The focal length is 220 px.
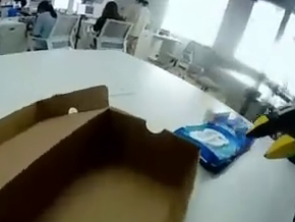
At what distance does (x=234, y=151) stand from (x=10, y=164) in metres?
0.428

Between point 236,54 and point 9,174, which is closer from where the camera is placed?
point 9,174

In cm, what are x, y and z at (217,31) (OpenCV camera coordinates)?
(147.3, -173.7, 417.7)

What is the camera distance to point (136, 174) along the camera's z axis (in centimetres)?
33.1

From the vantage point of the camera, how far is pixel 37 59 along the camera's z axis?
80.2 cm

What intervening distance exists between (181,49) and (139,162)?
4.170 meters

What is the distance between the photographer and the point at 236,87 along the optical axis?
7.168ft

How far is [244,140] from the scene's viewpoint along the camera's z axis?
0.537m

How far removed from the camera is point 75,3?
316.8cm

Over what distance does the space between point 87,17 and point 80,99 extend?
11.299 feet

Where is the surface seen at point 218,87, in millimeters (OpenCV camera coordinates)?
(977, -375, 2887)

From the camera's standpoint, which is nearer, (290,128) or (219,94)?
(290,128)

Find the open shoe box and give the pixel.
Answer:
(47, 206)

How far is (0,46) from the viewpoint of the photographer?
7.337 ft

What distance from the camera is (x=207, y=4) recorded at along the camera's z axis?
4.157m

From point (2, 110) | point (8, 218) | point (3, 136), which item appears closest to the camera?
point (8, 218)

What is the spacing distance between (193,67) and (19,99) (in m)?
2.841

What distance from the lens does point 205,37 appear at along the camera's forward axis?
430.4 centimetres
